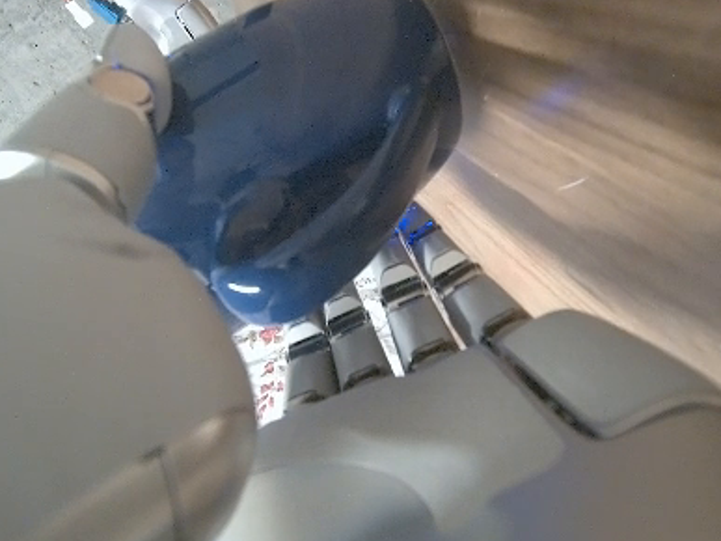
### Where along the depth axis is point [695, 73], counting from the camera? [cm] Digits only.
7.9

### Tell me which of point [576, 138] and point [259, 344] sits nearer to the lens.
point [576, 138]

### how much behind point [639, 321] is point [516, 295]
[cm] Digits only.
10.4

